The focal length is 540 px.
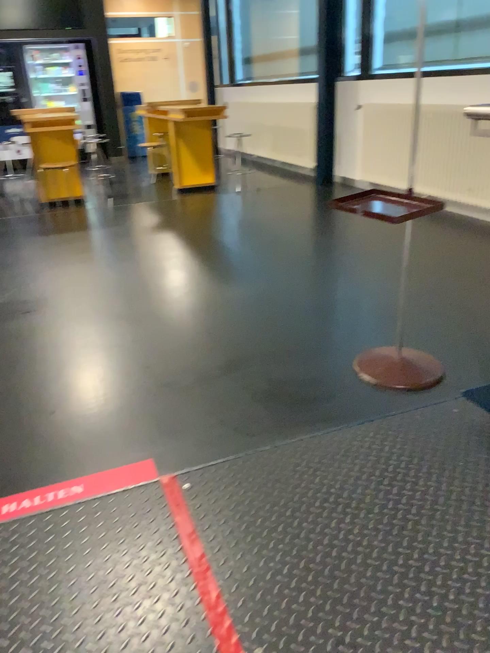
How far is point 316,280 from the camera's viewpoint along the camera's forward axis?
3217 millimetres

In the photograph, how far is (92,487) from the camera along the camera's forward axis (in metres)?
1.62

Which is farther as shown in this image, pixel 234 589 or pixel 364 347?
pixel 364 347

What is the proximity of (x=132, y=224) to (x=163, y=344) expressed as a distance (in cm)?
251

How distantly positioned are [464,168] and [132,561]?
3992 mm

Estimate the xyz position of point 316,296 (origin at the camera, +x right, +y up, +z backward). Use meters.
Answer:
(0.40, 0.13, -2.99)

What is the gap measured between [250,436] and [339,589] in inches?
26.0

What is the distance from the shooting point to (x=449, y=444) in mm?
1738

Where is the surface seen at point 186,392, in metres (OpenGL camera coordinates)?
(-0.22, -0.29, -2.11)

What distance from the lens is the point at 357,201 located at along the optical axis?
6.66ft

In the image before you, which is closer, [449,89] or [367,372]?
[367,372]

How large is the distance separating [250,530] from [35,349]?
4.99 ft

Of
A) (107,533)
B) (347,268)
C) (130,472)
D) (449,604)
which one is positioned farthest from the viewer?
(347,268)

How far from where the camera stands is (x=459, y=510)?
1.47m

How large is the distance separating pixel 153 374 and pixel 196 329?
0.46m

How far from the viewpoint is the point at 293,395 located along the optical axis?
206cm

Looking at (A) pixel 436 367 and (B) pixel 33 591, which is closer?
(B) pixel 33 591

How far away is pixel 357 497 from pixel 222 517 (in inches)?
15.2

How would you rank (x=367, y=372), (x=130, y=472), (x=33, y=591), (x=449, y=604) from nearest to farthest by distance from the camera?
(x=449, y=604) → (x=33, y=591) → (x=130, y=472) → (x=367, y=372)

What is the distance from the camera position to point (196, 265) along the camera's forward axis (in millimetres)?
3590

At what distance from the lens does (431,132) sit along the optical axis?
4.60 metres

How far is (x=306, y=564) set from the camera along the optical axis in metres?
1.33

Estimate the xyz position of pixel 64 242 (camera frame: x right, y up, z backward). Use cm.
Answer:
(-144, 62, -435)
